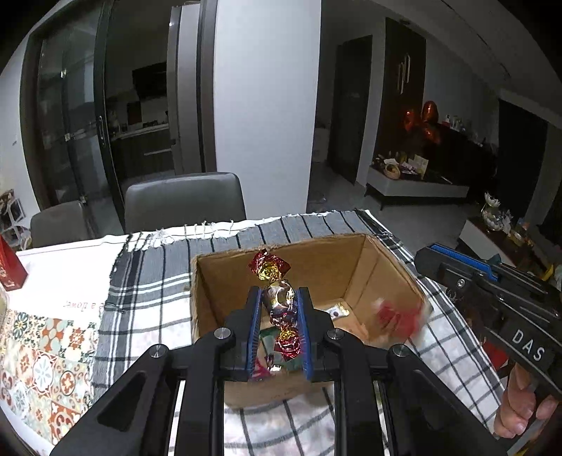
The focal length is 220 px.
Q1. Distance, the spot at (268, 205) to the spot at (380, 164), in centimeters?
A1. That's roughly 147.3 cm.

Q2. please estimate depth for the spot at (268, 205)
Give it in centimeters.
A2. Approximately 144.1 cm.

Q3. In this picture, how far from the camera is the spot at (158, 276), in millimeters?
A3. 397 mm, roughly.

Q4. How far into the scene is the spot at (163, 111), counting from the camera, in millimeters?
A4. 2556 mm or so.

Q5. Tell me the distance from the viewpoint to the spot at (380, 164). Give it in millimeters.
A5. Approximately 2080 mm.

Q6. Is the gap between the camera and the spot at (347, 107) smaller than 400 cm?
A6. Yes.

